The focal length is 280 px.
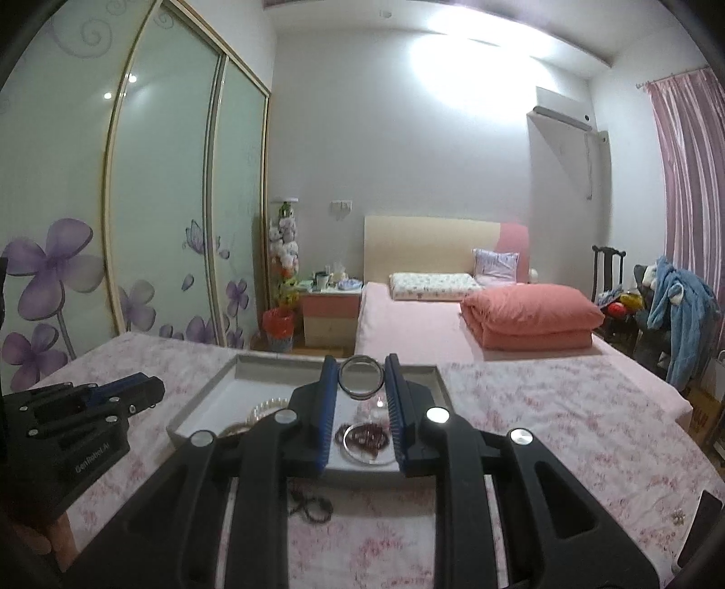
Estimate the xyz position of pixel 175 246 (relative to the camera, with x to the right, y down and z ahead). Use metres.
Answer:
(-0.969, -0.257, 1.203)

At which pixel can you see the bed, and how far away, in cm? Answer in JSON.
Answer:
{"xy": [408, 326], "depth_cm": 146.3}

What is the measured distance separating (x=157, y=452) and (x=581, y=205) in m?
3.330

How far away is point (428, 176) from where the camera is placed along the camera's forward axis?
2.164 meters

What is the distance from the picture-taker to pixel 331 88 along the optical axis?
1.998 metres

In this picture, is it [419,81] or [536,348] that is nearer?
[536,348]

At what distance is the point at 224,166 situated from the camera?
155.8 cm

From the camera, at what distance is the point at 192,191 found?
1.288 metres

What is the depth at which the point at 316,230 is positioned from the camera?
231.8cm

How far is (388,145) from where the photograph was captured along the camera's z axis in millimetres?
2116

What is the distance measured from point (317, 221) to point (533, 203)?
1.997 metres

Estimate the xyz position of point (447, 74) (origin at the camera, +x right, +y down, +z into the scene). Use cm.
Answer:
(80.0, -205.7, 189.5)

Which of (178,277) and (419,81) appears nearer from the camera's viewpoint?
(178,277)

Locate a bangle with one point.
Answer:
[360, 378]

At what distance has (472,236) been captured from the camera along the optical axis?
2187 mm

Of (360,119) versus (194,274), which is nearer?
(194,274)

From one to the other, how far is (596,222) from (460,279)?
1.883 metres

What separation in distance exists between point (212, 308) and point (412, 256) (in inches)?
61.76

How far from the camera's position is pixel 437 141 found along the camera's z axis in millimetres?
2080
